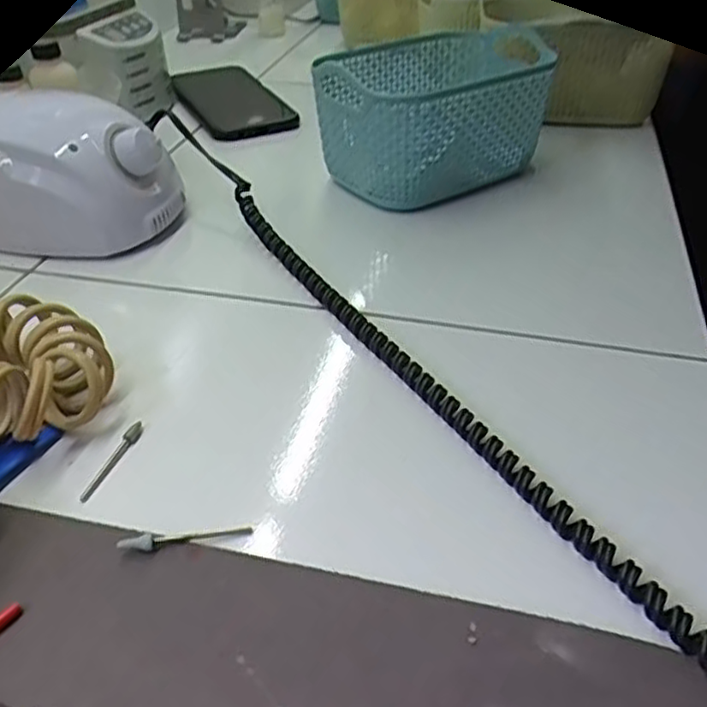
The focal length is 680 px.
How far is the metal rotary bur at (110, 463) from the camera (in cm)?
29.4
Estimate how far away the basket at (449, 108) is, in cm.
51.2
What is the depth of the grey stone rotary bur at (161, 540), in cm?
25.8
